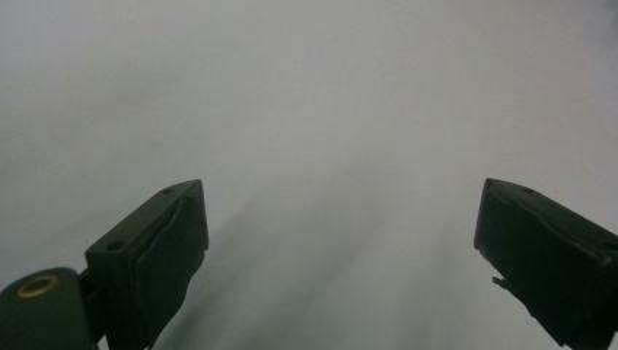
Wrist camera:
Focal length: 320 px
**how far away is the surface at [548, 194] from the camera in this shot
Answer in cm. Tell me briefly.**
Estimated at 16.2 cm.

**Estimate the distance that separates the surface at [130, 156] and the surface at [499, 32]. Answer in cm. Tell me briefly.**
Looks like 23.4 cm.

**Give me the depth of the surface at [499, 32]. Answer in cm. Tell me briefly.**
The surface at [499, 32] sits about 21.1 cm away.

